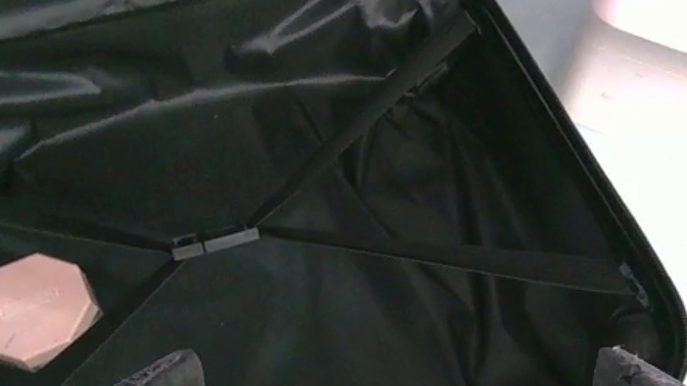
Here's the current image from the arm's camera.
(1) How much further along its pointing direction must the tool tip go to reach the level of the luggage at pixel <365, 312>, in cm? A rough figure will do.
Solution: 17 centimeters.
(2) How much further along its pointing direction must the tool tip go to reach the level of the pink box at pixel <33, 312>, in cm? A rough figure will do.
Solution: 15 centimeters.
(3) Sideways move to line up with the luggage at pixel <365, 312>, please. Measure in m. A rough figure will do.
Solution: Left: 0.02 meters.
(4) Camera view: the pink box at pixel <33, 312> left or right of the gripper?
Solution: Left.
